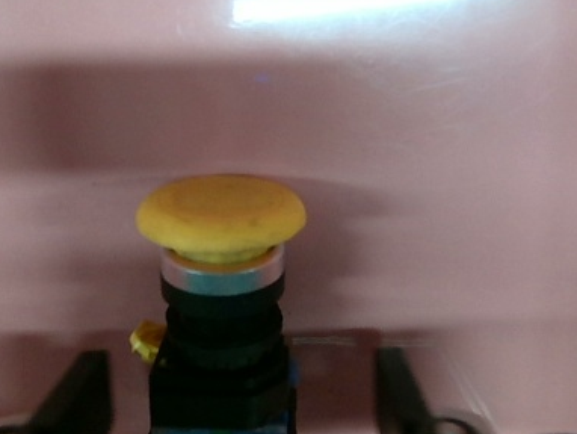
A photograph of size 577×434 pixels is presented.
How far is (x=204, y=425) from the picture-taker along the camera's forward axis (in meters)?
0.149

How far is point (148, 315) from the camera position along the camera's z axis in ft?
0.541

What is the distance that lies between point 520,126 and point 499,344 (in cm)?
6.1

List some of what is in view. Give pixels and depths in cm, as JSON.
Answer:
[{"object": "button", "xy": [222, 328], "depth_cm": 14.3}, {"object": "tray wall", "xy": [249, 43], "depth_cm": 14.4}]

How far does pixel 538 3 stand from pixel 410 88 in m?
0.038

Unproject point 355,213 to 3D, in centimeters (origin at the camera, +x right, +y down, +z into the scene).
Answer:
(1.8, -0.1, 15.7)

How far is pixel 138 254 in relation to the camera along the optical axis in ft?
0.524

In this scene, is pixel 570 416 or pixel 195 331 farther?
pixel 570 416

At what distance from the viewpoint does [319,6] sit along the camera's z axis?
14.2cm

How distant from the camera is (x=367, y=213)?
15.7cm

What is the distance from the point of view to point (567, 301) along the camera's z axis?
0.164 m

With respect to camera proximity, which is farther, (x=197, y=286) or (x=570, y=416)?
(x=570, y=416)

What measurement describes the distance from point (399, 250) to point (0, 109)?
0.111 meters

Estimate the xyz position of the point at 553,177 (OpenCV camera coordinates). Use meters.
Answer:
(0.070, -0.010, 0.154)

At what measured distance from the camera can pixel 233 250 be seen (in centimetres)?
13.7

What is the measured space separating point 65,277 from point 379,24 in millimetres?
108

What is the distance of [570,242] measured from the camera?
0.159m
